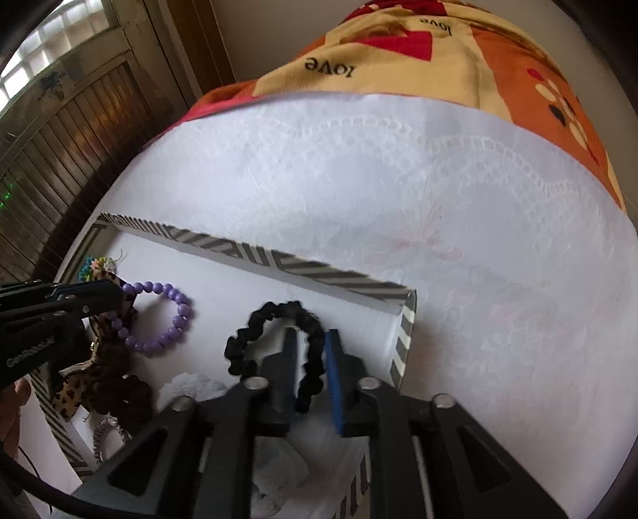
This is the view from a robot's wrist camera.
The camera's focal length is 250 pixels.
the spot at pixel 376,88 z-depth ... 0.166 meters
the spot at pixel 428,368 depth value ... 0.123 meters
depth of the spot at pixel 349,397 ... 0.075 meters
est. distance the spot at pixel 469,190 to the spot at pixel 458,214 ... 0.021 meters
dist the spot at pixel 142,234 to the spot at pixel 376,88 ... 0.263 meters
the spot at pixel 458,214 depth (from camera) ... 0.135 meters
